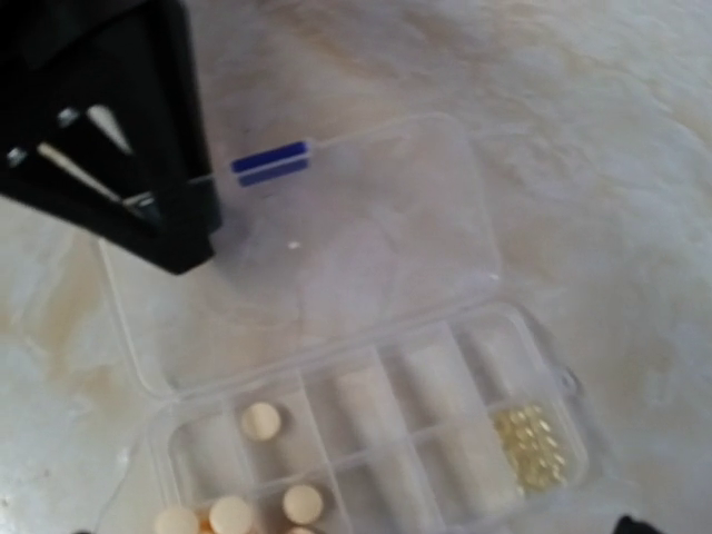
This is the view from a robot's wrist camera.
What is the true 3D distance from the surface at (369, 87) to the surface at (220, 110)? [mm] Number only.
70
Work out how far the surface at (537, 70) is from the camera's viewpoint. [mm] Number only.
270
Are the camera and the surface at (198, 411) separated by more than 100 mm?
yep
The surface at (220, 110): less than 400 mm from camera?
yep
Kindly provide the distance between the surface at (198, 411) and the surface at (514, 116). [mm] Number only.
187
What's the distance to the surface at (514, 116) from the camera position? [mm] Number only.
254
whether the surface at (670, 270) is farther from the viewer than the surface at (369, 87)
nope
